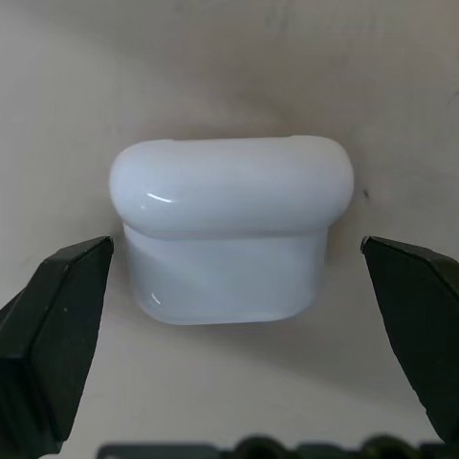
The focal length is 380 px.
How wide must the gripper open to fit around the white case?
Maybe 47 millimeters.
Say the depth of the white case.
It's 81 millimeters away.
